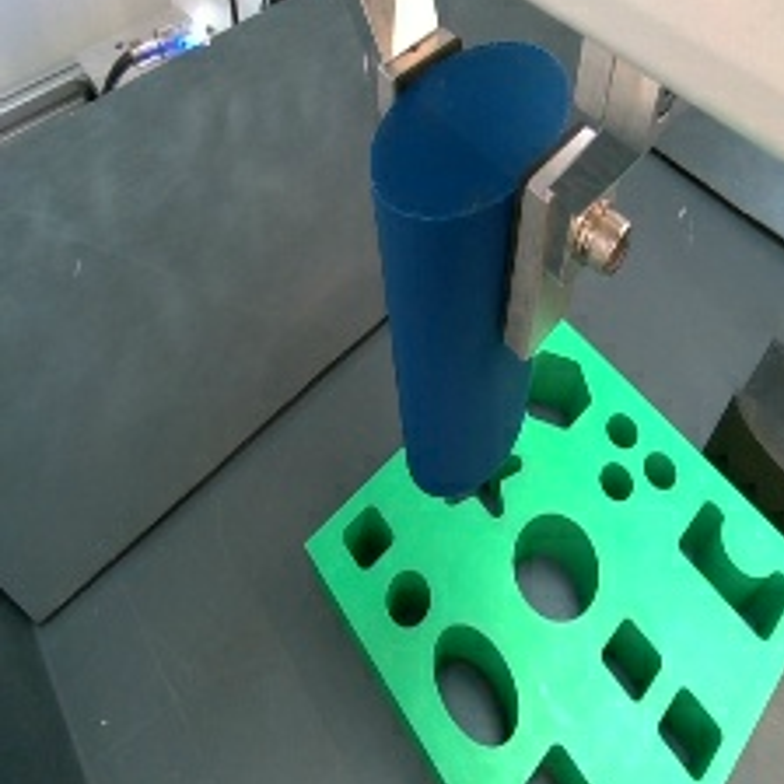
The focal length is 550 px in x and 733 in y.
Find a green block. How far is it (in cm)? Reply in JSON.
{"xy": [579, 642], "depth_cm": 31.3}
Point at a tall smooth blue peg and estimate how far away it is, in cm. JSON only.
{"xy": [456, 274], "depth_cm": 12.3}
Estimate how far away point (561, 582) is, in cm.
38.0
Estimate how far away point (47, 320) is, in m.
0.491
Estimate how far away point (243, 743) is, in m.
0.334
